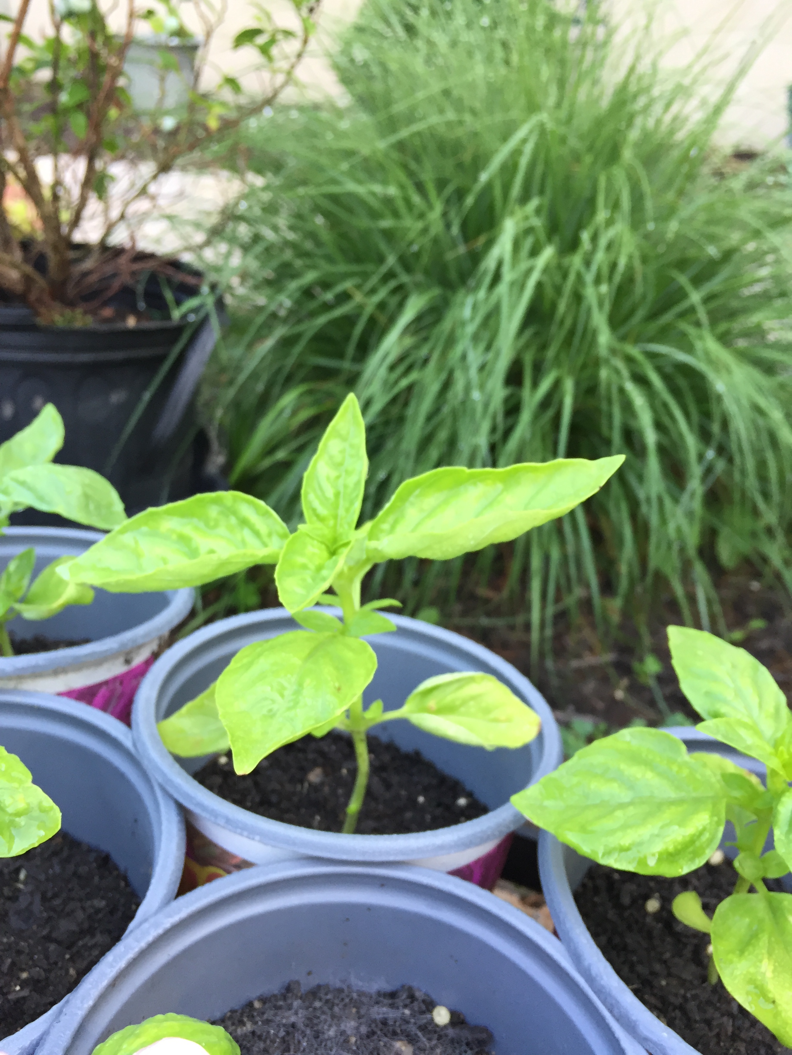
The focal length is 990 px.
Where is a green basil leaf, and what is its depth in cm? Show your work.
Pixel: (479, 506)
Edge pixels: (368, 539), (623, 459)
Span in the image = √((623 − 368)² + (539 − 459)²) = 267 px
Physical span ≈ 5.9 cm
Depth = focal length × physical span ÷ span in the image = 990 × 5.9 ÷ 267 = 21.9 cm
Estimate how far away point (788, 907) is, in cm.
22.0
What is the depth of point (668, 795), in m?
0.222
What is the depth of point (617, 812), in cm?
21.8
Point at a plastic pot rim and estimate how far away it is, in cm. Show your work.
Pixel: (332, 839)
Edge pixels: (135, 740), (547, 772)
Span in the image = √((547 − 135)² + (772 − 740)²) = 413 px
Physical span ≈ 10.4 cm
Depth = focal length × physical span ÷ span in the image = 990 × 10.4 ÷ 413 = 24.9 cm
